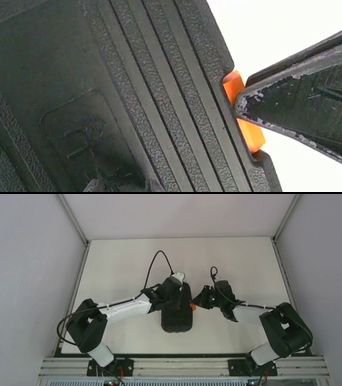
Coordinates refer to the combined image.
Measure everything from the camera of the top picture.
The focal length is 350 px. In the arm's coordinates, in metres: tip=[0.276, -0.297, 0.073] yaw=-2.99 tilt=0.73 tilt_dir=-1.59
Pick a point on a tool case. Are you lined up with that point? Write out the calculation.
Tool case: pixel (20, 64)
Where the gripper would land if lowered vertically: (125, 188)
Error right in the image ~ -0.040 m
Error up in the image ~ 0.052 m
Image right, in the arm's axes = (cos(yaw), sin(yaw)) = (cos(-2.99), sin(-2.99)) = (-0.989, -0.151)
Image up, in the arm's axes = (-sin(yaw), cos(yaw)) = (0.151, -0.989)
Move = error right * image right + error up * image up = -0.040 * (-0.989, -0.151) + 0.052 * (0.151, -0.989) = (0.047, -0.045) m
Goal = tip + move = (0.276, -0.297) + (0.047, -0.045) = (0.323, -0.342) m
Distance to move = sqrt(0.047**2 + (-0.045)**2) = 0.065 m
Lined up (within 0.02 m)? 0.065 >= 0.02, so no
